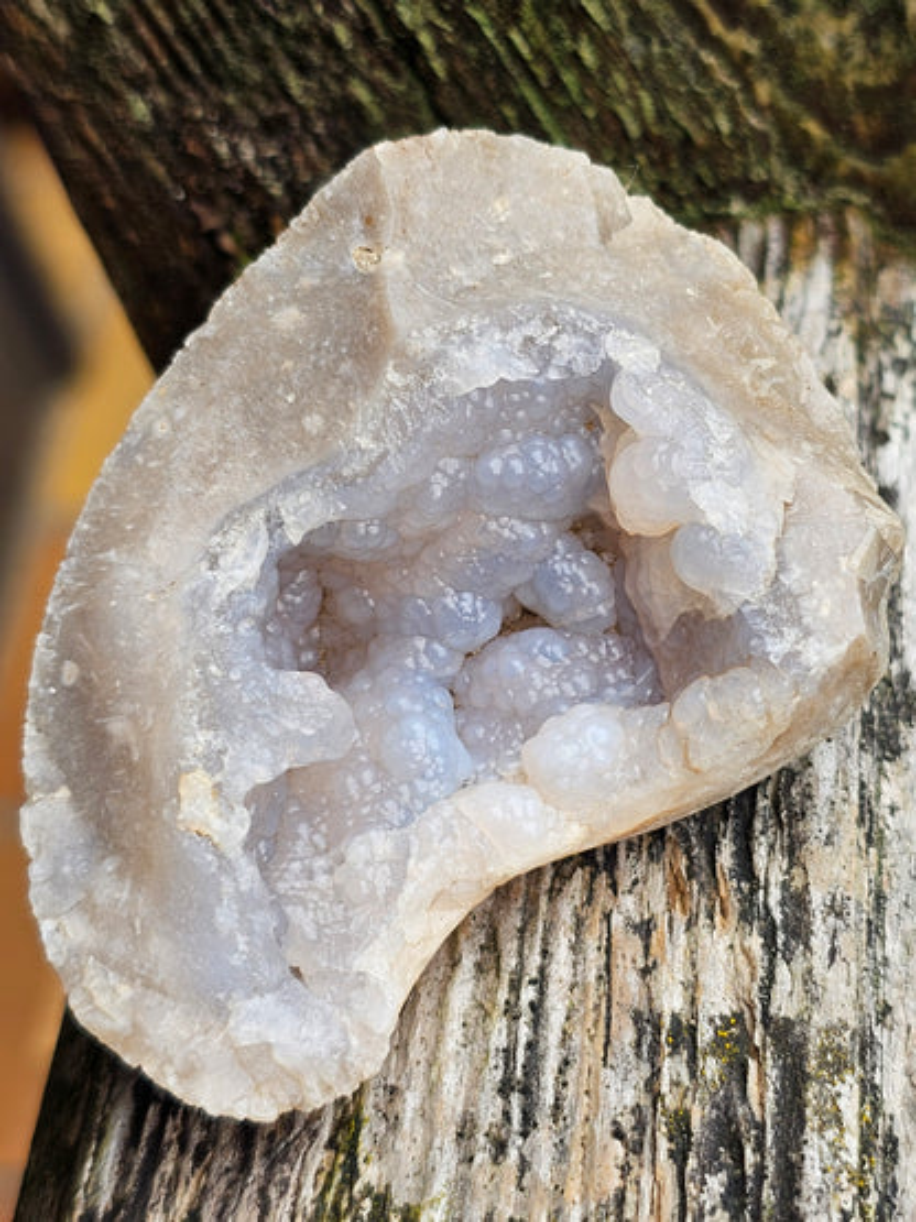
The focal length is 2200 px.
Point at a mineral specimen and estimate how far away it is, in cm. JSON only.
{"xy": [426, 602], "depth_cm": 18.0}
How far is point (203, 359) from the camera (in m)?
0.173
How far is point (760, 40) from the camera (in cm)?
20.6
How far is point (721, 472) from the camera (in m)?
0.170
